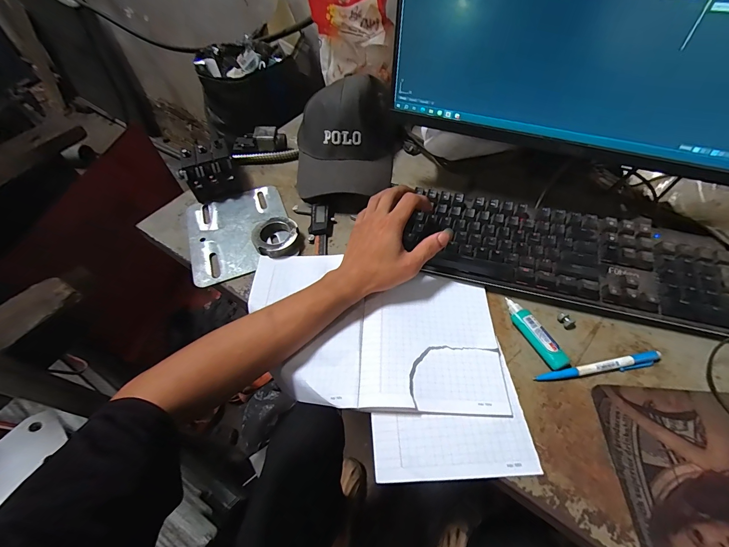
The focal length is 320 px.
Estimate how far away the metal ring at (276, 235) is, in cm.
47.4
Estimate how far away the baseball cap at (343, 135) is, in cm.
53.3
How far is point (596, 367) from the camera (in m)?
0.34
